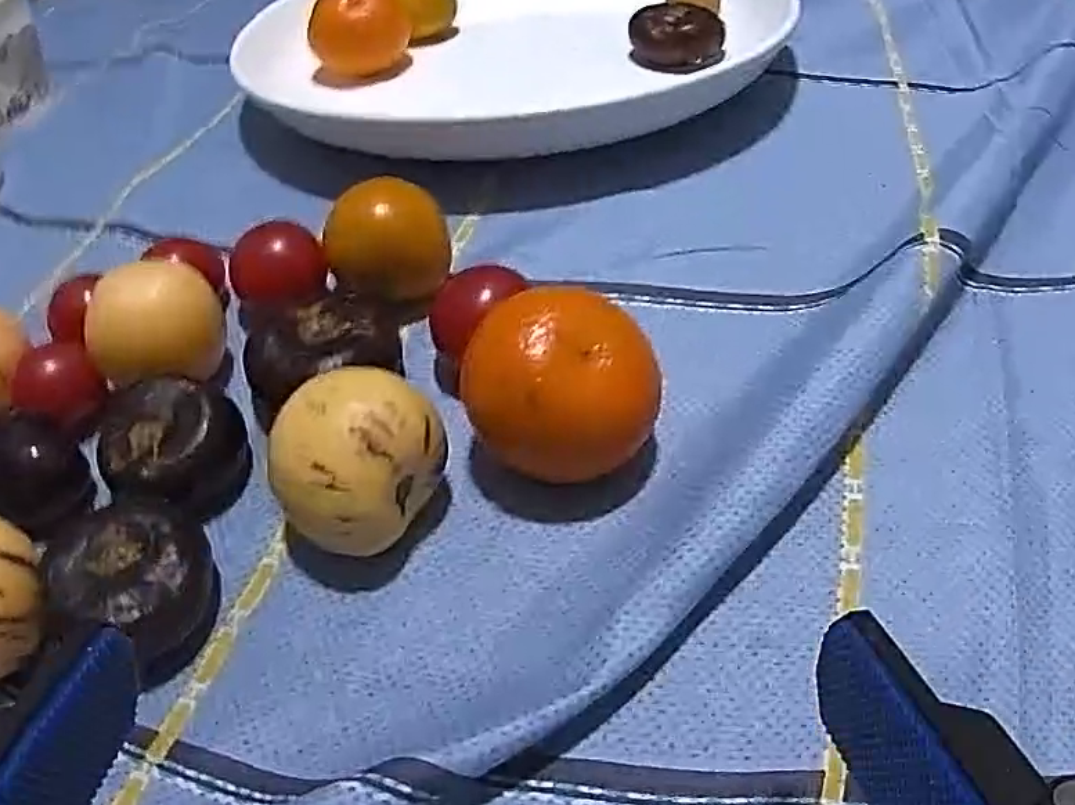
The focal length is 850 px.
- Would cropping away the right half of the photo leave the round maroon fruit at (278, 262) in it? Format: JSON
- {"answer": "yes"}
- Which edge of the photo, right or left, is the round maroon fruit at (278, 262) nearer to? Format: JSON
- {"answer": "left"}
